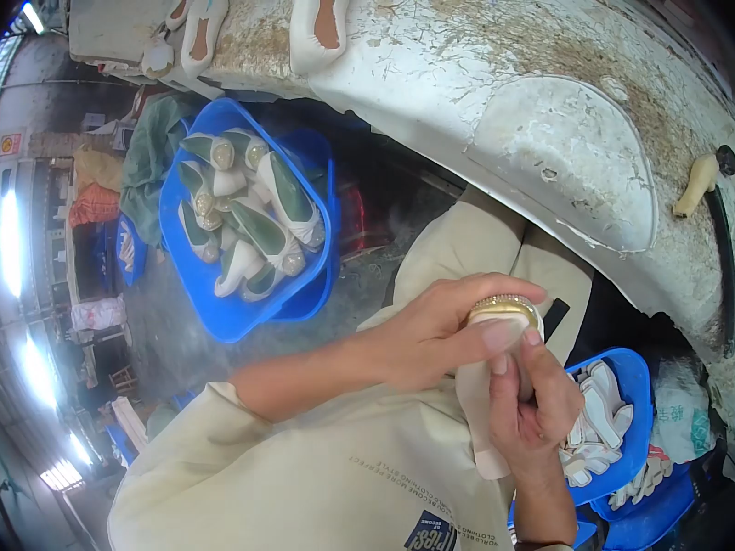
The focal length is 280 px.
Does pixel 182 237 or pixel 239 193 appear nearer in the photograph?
pixel 239 193

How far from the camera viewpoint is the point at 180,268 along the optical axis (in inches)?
31.11

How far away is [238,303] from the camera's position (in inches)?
31.53

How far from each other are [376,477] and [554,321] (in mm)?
292

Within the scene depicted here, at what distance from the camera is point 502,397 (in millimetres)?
177

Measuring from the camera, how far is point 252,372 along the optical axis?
0.281 metres

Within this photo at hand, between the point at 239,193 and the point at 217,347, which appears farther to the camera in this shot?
the point at 217,347

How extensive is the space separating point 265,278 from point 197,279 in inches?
11.46

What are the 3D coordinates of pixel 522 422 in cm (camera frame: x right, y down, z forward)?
(11.8, 11.1, 17.0)

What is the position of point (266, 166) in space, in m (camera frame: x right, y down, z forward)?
(-0.212, -0.232, 0.540)

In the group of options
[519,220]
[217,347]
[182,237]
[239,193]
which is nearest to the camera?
[519,220]

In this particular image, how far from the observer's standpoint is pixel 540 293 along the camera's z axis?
196 millimetres

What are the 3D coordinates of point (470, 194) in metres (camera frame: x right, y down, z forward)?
(0.155, -0.122, 0.391)

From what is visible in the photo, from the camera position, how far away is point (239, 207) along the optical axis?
1.927 ft

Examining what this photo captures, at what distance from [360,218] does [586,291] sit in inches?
24.94

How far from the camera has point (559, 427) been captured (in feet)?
0.450

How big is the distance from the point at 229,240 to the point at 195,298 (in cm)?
22.7

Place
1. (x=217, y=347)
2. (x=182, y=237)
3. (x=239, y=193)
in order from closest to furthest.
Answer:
(x=239, y=193), (x=182, y=237), (x=217, y=347)

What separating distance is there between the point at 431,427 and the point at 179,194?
36.64 inches

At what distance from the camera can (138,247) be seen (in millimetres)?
1916

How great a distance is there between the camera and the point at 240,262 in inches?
25.90

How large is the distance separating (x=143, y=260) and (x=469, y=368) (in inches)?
109.58

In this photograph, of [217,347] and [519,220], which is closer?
[519,220]
